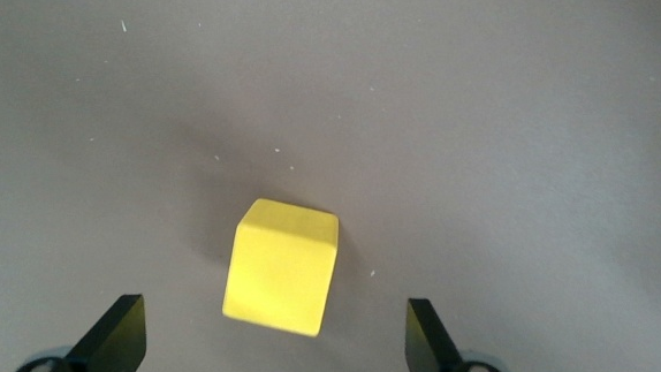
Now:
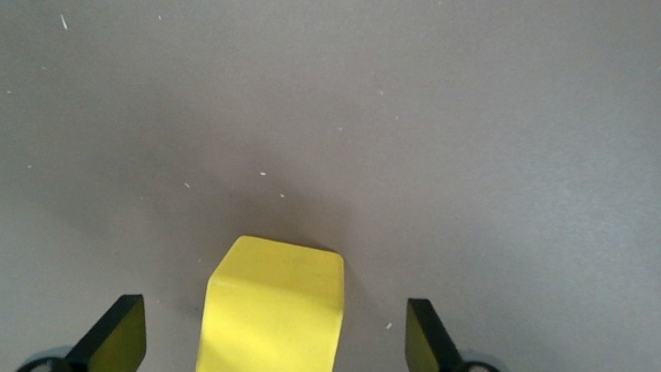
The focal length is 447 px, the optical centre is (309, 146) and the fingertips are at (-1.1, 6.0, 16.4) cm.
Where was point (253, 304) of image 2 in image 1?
[270, 244]
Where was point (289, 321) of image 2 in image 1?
[296, 257]
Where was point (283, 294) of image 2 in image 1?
[292, 237]
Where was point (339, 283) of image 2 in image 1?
[334, 233]
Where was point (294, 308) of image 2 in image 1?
[299, 247]
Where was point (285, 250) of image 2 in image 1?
[293, 210]
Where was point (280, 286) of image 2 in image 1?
[290, 232]
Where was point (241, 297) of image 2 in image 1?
[260, 238]
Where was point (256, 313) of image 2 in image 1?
[271, 251]
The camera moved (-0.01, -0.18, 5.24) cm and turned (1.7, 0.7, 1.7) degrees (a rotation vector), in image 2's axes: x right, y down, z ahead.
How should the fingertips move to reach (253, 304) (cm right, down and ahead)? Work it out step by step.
Match in image 1: (270, 244)
Lens distortion: small
With the camera's turn undone = (270, 244) rotated by (-1.7, -0.7, -1.7) degrees = (267, 259)
Disparity in y = 259 - 304 = -45 px
Pixels from centre = 259 - 146 = 113 px
Depth = (focal length × move down - pixels from centre × move ahead) / disparity = (447 × (-0.18) - 113 × 5.24) / (-45) = (-80.46 - 592.12) / (-45) = -672.58 / (-45) = 14.9 cm
Right of the camera = (x - centre x) × depth / focal length = (253 - 309) × 14.9 / 447 = -1.9 cm
Down from the camera = (y - centre y) × depth / focal length = (304 - 146) × 14.9 / 447 = 5.3 cm
From the fingertips = (right, down, depth) - fingertips = (-1.9, 5.3, 14.9) - (-1.1, 6.0, 16.4) = (-0.8, -0.7, -1.5) cm
Between the fingers? yes
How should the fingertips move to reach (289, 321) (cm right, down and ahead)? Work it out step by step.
Match in image 1: (296, 257)
Lens distortion: small
With the camera's turn undone = (296, 257) rotated by (-1.7, -0.7, -1.7) degrees = (294, 272)
Disparity in y = 272 - 321 = -49 px
Pixels from centre = 272 - 146 = 126 px
Depth = (focal length × move down - pixels from centre × move ahead) / disparity = (447 × (-0.18) - 126 × 5.24) / (-49) = (-80.46 - 660.24) / (-49) = -740.7 / (-49) = 15.1 cm
Right of the camera = (x - centre x) × depth / focal length = (289 - 309) × 15.1 / 447 = -0.7 cm
Down from the camera = (y - centre y) × depth / focal length = (321 - 146) × 15.1 / 447 = 5.9 cm
From the fingertips = (right, down, depth) - fingertips = (-0.7, 5.9, 15.1) - (-1.1, 6.0, 16.4) = (0.4, -0.1, -1.3) cm
Between the fingers? yes
